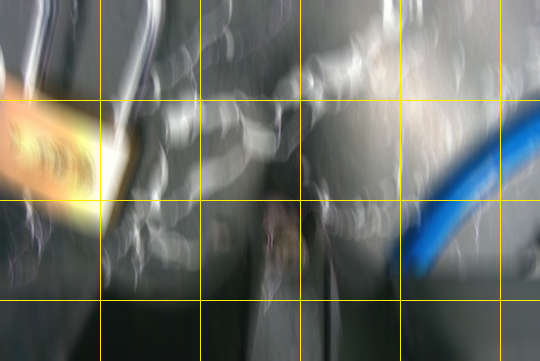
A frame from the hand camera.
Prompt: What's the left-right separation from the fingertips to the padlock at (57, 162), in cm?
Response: left: 10 centimetres

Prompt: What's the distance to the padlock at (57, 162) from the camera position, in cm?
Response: roughly 14 centimetres

